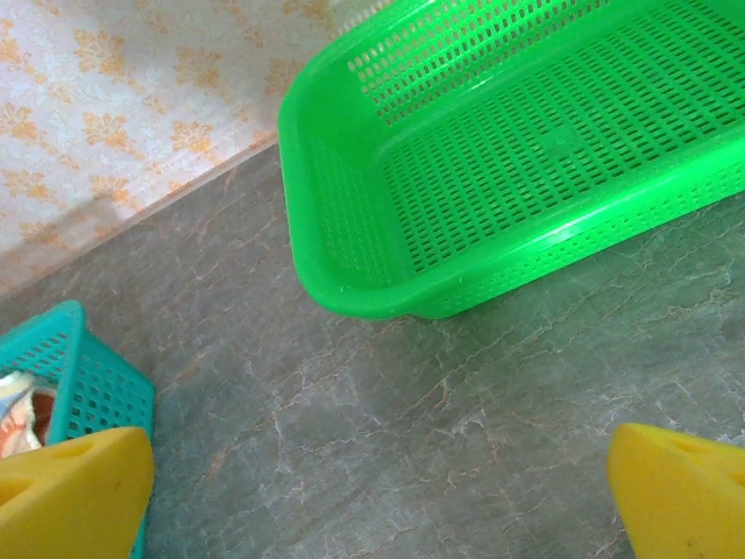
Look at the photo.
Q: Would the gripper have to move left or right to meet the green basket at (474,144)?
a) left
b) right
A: b) right
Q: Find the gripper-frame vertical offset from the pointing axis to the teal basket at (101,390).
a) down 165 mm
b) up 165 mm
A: a) down 165 mm
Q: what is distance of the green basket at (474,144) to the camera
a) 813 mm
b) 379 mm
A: b) 379 mm
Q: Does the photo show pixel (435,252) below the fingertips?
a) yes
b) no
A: b) no
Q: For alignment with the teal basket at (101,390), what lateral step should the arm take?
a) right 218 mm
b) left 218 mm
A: b) left 218 mm
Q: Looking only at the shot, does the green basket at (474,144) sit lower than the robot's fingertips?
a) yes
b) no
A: b) no
